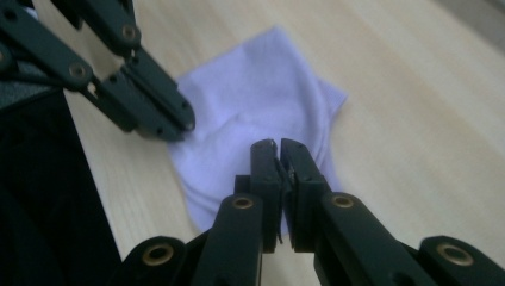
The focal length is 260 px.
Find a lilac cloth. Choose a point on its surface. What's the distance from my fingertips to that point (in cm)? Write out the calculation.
Where the fingertips would meet: pixel (272, 162), depth: about 11.2 cm
Lilac cloth: pixel (256, 94), depth: about 13.0 cm
Ahead = object depth - fingertip depth = 13.0 - 11.2 = 1.8 cm
Right of the fingertips: about -0.6 cm
Down from the fingertips: about -3.3 cm
Total distance = sqrt(ahead^2 + right^2 + down^2) = sqrt(1.8^2 + (-0.6)^2 + (-3.3)^2) = 3.8 cm
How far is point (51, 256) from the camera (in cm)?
20.8
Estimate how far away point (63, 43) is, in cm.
8.8
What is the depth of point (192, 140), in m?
0.127
